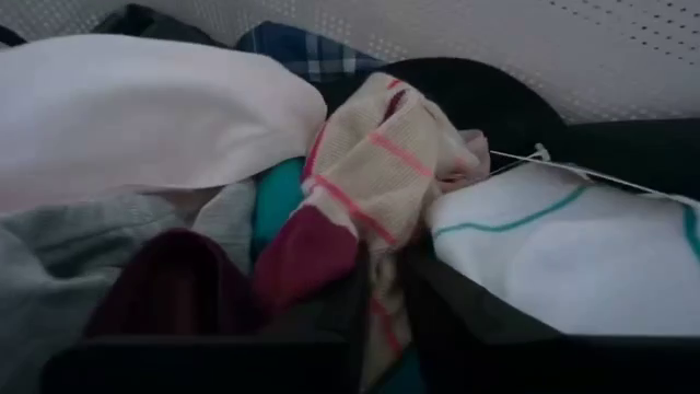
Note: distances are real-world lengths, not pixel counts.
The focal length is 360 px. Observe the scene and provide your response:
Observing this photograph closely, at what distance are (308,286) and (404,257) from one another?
30 millimetres

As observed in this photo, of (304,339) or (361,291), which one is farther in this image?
(361,291)

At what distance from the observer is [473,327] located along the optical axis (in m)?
0.06

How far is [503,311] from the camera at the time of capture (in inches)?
2.58

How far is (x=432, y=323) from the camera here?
79 millimetres

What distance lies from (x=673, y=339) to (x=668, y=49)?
373 millimetres

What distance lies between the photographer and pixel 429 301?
7.9cm

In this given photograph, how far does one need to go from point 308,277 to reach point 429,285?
0.03 metres

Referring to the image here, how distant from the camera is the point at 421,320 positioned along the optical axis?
86 mm

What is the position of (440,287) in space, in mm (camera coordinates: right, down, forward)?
(19, 19, 76)

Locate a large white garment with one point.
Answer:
(142, 115)

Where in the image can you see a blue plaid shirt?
(302, 49)

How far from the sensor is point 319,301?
0.07 meters

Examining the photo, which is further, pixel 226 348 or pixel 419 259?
pixel 419 259

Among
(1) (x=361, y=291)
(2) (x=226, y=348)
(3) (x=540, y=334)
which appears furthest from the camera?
(1) (x=361, y=291)

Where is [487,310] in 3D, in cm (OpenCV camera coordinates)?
(2.5, 2.0, 6.6)

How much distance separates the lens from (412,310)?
0.306 ft

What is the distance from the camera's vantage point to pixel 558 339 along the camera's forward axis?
39mm

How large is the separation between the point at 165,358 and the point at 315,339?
0.01 metres
